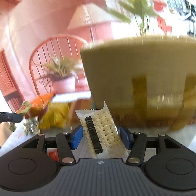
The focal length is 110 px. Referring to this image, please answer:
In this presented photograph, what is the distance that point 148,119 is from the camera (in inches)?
10.44

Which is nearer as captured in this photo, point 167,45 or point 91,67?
point 167,45

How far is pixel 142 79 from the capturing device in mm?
217

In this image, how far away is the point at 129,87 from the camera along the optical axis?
0.236 m

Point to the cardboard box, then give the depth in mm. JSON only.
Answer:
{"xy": [147, 78], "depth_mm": 212}

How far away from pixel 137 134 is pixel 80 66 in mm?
568

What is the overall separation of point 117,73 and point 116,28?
0.428 m

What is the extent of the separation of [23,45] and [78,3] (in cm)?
37.8

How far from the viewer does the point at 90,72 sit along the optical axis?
24.5 centimetres

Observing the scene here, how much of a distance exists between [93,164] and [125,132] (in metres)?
0.058

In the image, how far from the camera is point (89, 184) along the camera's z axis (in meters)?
0.038

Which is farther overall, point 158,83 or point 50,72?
point 50,72

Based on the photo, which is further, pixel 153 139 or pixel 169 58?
pixel 169 58

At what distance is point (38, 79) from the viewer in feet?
2.012

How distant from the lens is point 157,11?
1.452 ft

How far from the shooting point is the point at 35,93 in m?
0.656

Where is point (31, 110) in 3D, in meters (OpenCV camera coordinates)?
(-0.232, 0.042, 0.342)

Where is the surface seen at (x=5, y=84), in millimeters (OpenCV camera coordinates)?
(-634, -94, 586)
